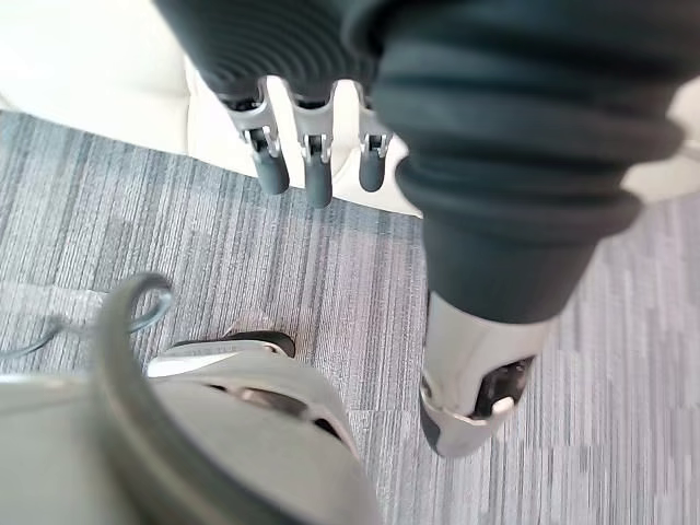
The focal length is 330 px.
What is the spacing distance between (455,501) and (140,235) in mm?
766

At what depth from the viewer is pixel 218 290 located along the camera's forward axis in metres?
0.55

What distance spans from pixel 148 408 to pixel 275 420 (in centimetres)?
5.7

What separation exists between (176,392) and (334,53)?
111 millimetres

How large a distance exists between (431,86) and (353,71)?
0.03 meters

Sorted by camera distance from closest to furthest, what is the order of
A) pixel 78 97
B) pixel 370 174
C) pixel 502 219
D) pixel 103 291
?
pixel 502 219
pixel 370 174
pixel 78 97
pixel 103 291

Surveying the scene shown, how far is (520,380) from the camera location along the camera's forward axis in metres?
0.07

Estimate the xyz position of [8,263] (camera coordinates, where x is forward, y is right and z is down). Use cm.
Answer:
(45.8, -49.0, -1.2)

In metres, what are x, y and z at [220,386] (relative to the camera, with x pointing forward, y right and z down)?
(0.149, -0.062, 0.052)

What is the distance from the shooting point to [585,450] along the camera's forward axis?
80.6 centimetres

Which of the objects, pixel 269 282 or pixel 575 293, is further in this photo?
pixel 575 293

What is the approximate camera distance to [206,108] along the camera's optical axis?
1.192 ft

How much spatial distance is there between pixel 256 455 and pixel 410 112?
0.324ft

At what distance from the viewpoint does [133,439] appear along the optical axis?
0.253 feet

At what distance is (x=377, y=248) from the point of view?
672mm

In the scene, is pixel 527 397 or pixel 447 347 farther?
pixel 527 397

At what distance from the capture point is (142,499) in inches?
2.58

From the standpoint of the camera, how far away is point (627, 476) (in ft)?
2.78

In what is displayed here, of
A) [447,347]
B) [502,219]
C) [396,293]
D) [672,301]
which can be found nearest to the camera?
[502,219]

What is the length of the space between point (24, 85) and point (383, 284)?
565 millimetres

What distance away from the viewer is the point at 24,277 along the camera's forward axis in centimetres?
46.3

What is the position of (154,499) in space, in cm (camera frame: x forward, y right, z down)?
(6.7, -4.1, 4.6)
